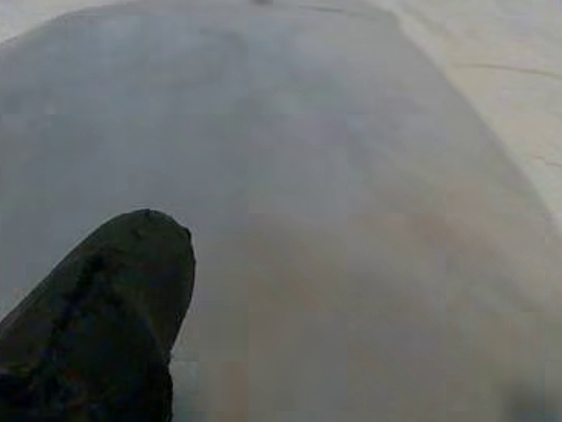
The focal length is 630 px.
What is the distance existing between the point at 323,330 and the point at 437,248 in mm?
44

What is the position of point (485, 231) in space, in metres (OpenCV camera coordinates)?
(0.063, 0.006, 0.190)

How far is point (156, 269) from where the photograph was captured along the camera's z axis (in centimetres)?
9.3

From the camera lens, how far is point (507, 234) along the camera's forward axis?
0.192m

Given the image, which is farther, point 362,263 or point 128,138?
point 128,138

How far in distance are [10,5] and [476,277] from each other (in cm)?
51.0

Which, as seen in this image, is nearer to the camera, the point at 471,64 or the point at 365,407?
the point at 365,407

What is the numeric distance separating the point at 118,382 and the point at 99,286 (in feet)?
0.038

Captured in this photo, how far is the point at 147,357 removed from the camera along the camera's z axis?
83 mm

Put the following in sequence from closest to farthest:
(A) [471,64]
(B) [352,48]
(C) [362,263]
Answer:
(C) [362,263], (B) [352,48], (A) [471,64]

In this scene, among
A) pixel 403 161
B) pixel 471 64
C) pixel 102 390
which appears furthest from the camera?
pixel 471 64

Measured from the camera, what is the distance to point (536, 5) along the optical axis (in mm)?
704

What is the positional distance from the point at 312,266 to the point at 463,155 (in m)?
0.083

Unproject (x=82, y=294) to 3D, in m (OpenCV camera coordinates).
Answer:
(-0.023, 0.010, 0.077)

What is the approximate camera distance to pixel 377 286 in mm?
168

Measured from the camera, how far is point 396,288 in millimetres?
168

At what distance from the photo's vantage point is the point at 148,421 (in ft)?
0.270

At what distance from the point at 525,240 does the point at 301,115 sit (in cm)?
8.7

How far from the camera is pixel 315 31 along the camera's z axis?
0.269m

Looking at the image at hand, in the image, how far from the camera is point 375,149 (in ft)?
0.692

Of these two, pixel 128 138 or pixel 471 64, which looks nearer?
pixel 128 138

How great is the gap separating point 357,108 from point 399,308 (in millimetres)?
89

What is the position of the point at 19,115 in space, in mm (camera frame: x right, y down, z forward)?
(-103, -38, 259)
